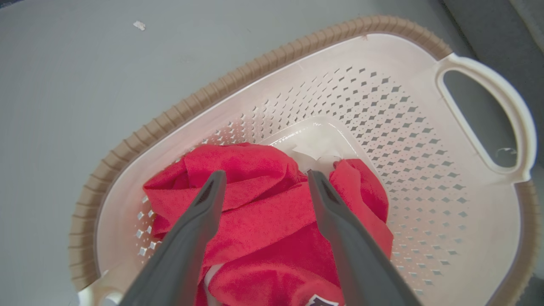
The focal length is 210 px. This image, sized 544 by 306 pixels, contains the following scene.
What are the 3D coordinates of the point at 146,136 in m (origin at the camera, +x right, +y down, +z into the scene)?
(-0.072, -0.015, 0.118)

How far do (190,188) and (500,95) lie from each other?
0.761ft

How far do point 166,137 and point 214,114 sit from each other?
0.112 ft

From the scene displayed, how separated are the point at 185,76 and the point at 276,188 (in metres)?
0.21

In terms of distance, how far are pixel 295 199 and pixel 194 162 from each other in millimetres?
83

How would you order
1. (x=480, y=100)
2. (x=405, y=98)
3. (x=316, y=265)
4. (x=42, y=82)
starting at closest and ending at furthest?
(x=316, y=265)
(x=405, y=98)
(x=42, y=82)
(x=480, y=100)

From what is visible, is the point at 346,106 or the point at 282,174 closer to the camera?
the point at 282,174

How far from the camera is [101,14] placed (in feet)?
0.86

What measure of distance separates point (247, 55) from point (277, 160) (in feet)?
0.66

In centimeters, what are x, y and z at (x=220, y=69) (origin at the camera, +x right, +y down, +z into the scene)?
(-7.0, -12.8, 28.4)

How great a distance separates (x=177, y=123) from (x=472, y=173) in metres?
0.24

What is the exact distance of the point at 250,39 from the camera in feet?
0.98

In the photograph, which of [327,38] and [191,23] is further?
[191,23]

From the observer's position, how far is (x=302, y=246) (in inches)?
6.95

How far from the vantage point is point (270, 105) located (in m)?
0.19

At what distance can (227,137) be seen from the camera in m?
0.19

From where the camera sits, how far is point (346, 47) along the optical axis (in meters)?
0.16

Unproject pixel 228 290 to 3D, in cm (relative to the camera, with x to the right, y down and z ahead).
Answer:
(-3.4, 9.9, 15.9)

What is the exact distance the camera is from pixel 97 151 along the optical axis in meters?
0.24

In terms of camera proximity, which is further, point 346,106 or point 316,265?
point 346,106

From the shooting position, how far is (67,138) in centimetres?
23.6

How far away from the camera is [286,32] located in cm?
31.3

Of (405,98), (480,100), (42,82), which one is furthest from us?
(480,100)
